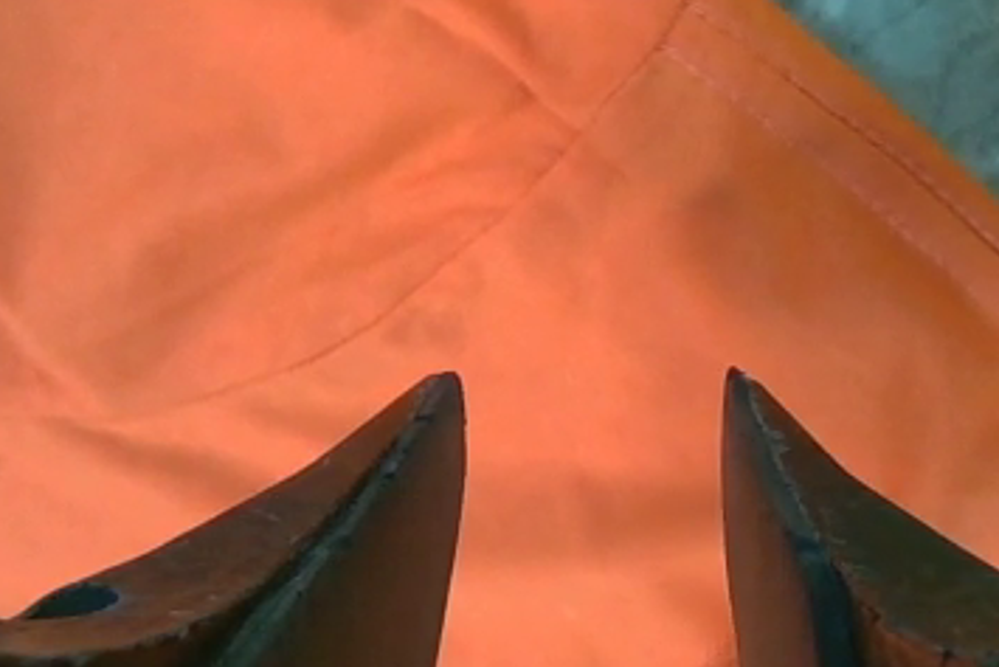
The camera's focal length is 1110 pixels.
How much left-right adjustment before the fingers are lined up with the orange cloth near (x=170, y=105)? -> left 7.9 cm
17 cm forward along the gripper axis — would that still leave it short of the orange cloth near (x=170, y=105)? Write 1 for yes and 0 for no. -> 0
